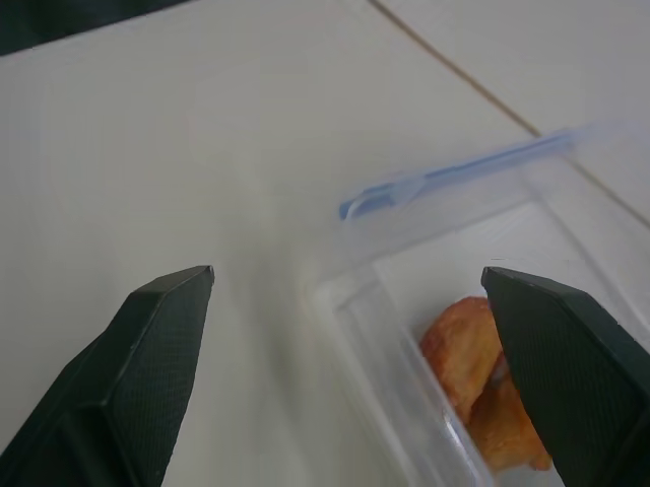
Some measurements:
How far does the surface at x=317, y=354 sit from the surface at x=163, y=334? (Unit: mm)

92

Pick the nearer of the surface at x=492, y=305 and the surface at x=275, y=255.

surface at x=492, y=305

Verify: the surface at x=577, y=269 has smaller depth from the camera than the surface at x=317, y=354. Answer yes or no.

No.

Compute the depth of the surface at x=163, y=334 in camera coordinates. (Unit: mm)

70

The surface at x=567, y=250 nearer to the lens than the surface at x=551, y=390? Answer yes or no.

No.

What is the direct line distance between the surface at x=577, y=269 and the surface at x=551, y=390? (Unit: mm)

159

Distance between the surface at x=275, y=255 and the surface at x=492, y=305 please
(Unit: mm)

95

